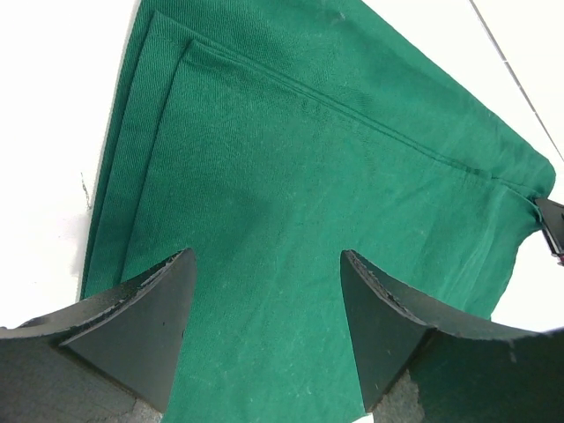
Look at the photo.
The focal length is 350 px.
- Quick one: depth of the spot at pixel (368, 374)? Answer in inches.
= 4.0
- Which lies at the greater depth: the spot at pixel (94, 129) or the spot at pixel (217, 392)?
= spot at pixel (217, 392)
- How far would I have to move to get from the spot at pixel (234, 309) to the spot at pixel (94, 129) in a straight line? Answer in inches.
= 4.8
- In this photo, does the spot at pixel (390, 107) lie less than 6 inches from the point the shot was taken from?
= no
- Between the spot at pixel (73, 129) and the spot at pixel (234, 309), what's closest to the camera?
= spot at pixel (73, 129)
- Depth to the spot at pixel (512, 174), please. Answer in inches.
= 16.0
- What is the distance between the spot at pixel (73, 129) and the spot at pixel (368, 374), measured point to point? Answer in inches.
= 5.2
